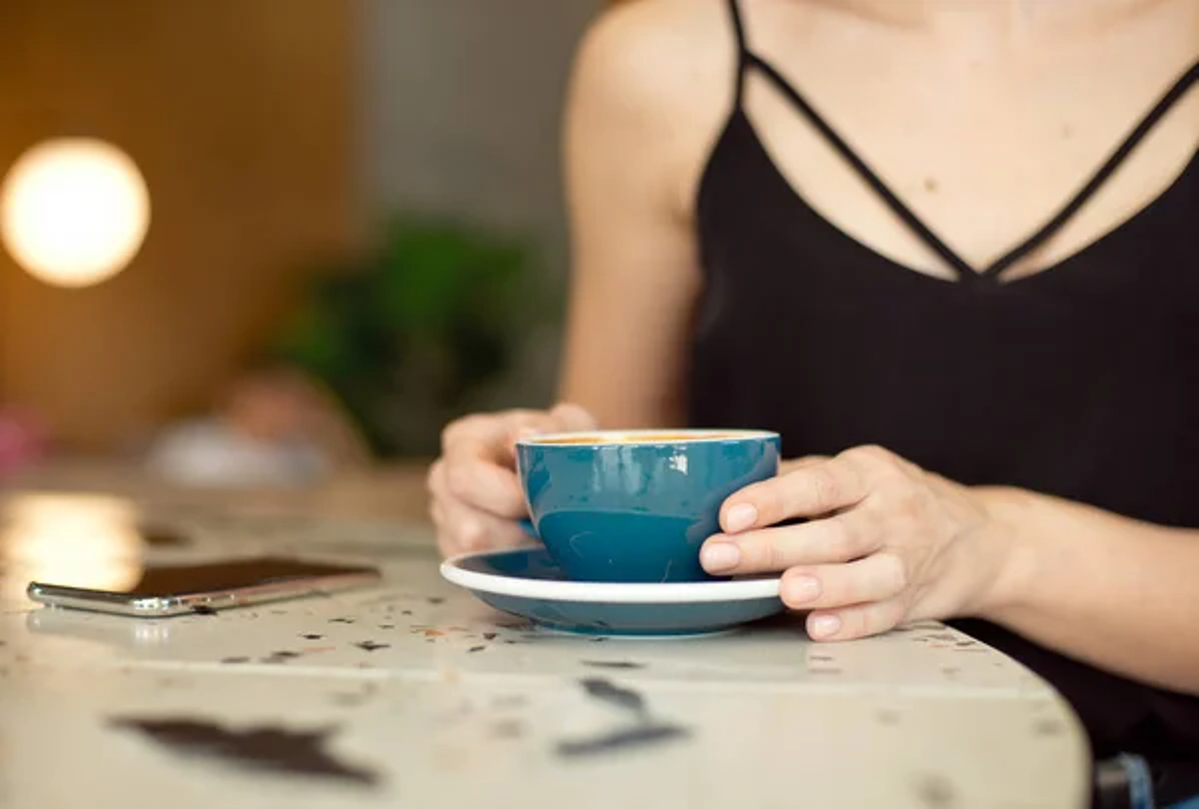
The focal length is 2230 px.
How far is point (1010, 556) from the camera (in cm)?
88.3
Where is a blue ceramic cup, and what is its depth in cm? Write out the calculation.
Position in the image: (636, 496)
Edges: (530, 514), (776, 472)
Apparent size = √((776 − 530)² + (514 − 472)²) = 250 px
Real size ≈ 9.0 cm
Distance = focal length × real size / apparent size = 2230 × 9.0 / 250 = 80.3 cm
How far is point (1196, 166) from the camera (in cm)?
104.8
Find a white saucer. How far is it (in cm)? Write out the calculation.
Position in the image: (610, 600)
Edges: (442, 572), (778, 612)
Apparent size = √((778 − 442)² + (612 − 572)²) = 338 px
Real size ≈ 11.8 cm
Distance = focal length × real size / apparent size = 2230 × 11.8 / 338 = 77.9 cm
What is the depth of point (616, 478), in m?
0.80
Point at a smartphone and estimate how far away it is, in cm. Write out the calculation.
Position in the image: (208, 586)
Edges: (32, 598), (376, 574)
Apparent size = √((376 − 32)² + (598 − 574)²) = 345 px
Real size ≈ 13.6 cm
Distance = focal length × real size / apparent size = 2230 × 13.6 / 345 = 87.9 cm
